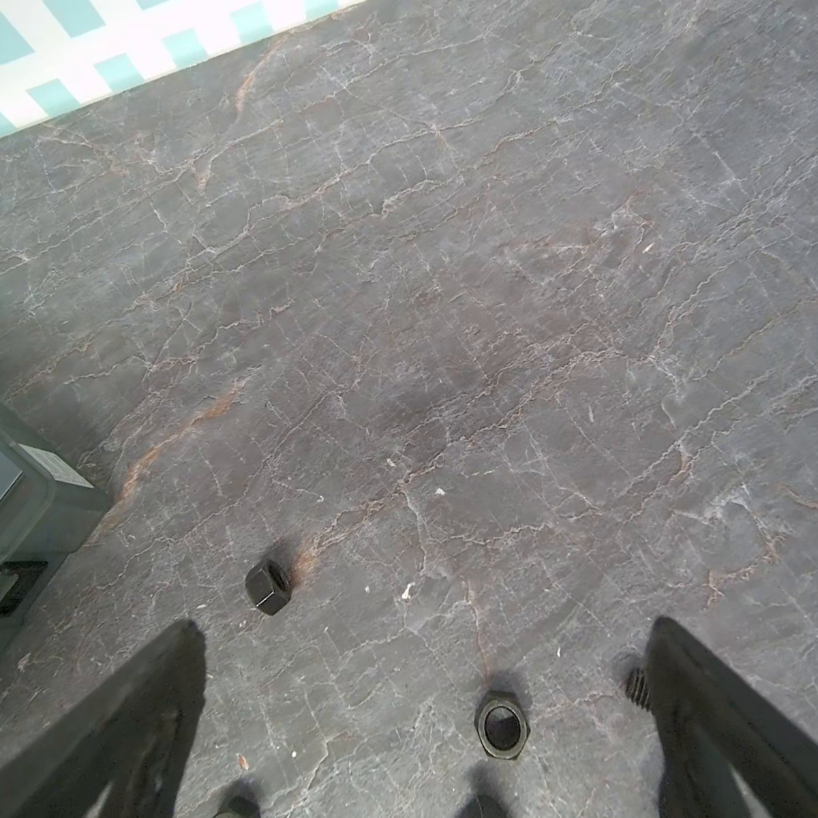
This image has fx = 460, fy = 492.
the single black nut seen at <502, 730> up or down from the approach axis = down
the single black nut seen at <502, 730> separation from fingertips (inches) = 5
